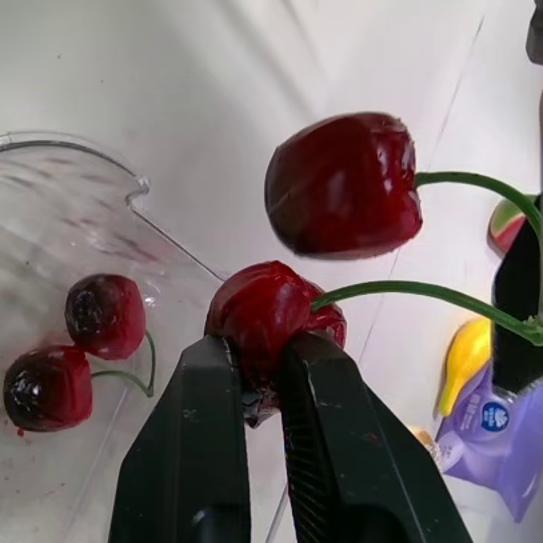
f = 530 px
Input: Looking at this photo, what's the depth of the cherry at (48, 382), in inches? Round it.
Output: 7
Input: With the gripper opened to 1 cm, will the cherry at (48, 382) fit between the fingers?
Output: no
